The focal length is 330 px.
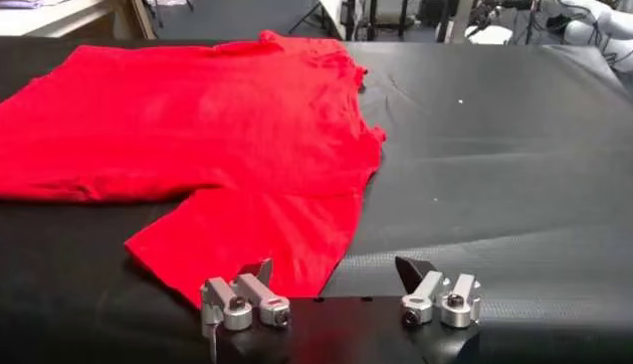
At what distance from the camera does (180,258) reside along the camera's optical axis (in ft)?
0.815

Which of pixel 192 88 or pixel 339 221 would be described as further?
pixel 192 88

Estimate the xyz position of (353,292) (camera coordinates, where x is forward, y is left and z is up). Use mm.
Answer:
(235, -26, -79)

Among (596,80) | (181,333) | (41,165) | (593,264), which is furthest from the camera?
(596,80)

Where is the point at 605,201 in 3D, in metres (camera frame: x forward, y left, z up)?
(0.312, -0.277, -0.019)

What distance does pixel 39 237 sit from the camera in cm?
26.6

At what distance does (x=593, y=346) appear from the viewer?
0.219 metres

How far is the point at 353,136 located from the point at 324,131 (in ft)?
0.111

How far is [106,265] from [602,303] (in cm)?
36.4

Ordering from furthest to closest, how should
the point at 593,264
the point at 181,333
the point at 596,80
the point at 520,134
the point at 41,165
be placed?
the point at 596,80 > the point at 520,134 > the point at 41,165 > the point at 593,264 > the point at 181,333

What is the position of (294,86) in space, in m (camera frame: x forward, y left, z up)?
(0.463, 0.030, 0.132)

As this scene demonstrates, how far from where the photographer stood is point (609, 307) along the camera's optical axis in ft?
0.752

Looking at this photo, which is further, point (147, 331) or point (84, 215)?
point (84, 215)

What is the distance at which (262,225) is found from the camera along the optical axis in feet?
0.896

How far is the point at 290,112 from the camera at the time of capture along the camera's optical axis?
412 mm

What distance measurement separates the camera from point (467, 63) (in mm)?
566

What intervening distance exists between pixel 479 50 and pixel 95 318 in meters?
0.688

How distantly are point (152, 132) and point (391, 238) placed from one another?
286 millimetres

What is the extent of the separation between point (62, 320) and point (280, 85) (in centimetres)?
35.4

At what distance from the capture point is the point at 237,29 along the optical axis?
11.037 ft

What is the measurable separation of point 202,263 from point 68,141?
23.3 centimetres

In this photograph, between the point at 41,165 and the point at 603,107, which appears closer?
the point at 41,165

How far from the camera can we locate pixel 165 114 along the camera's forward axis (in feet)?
1.323
